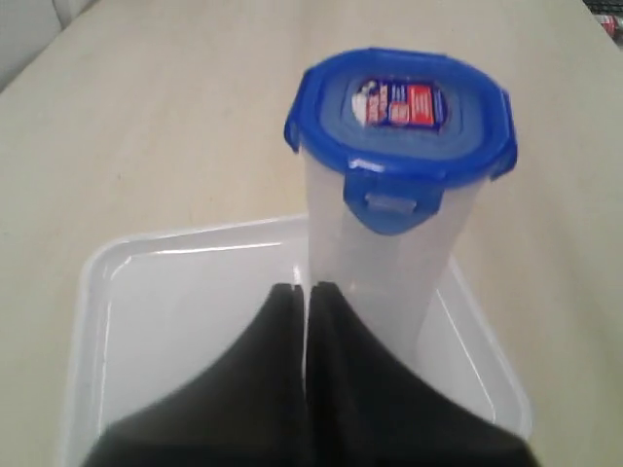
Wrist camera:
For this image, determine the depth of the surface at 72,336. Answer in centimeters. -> Approx. 30.3 cm
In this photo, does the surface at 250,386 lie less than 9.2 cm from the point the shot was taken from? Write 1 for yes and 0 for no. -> 1
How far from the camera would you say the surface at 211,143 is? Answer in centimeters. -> Approx. 43.8 cm
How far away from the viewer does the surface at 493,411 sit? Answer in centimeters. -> Approx. 27.9 cm
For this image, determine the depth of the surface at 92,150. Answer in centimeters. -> Approx. 42.8 cm
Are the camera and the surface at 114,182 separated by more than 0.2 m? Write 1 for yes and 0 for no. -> 1
